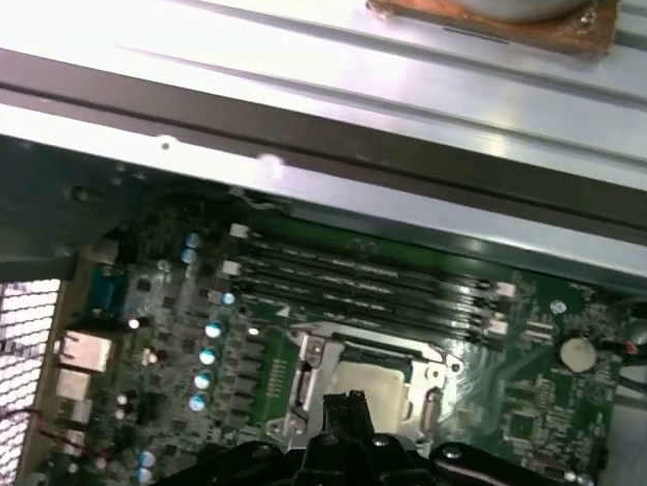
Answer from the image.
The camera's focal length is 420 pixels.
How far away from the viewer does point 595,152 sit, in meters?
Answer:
Approximately 0.268 m
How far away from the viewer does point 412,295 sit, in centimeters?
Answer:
Approximately 23.6 cm
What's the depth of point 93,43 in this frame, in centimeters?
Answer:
Approximately 26.5 cm
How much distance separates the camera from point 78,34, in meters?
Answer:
Approximately 0.265 m
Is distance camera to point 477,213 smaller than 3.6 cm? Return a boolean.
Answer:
False
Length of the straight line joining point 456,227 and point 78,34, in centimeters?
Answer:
Approximately 28.8 cm
